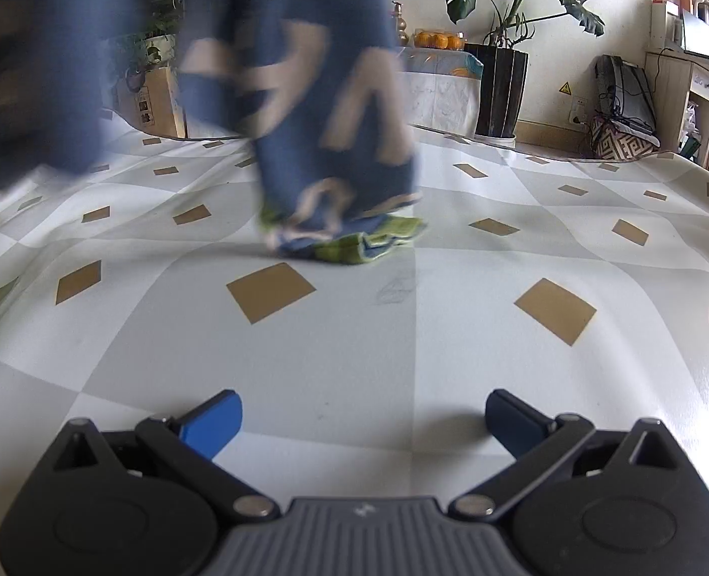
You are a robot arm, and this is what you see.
Hey, which is nearer the camera, the surface at (584, 115) or the surface at (271, 357)? Format: JSON

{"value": "surface at (271, 357)"}

What's the camera depth reading for the surface at (597, 350)? (Unit: inches) Format: JSON

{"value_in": 6.7}

Depth to the surface at (420, 370), please. (Unit: inches) Format: JSON

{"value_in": 6.6}

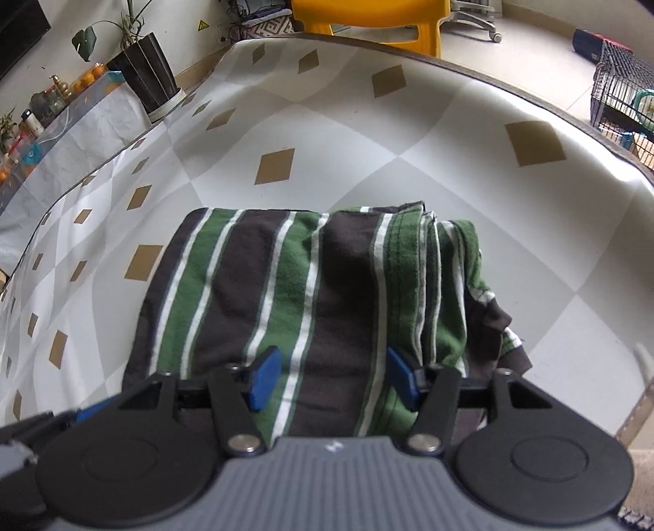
Hey, which is nearer the camera, the surface at (323, 47) or the surface at (332, 115)? Format: JSON

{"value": "surface at (332, 115)"}

What's the camera depth reading for the surface at (354, 413)? (Unit: inches) Format: JSON

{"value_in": 5.9}

Depth to the surface at (177, 96), please. (Unit: inches) Format: JSON

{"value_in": 49.0}

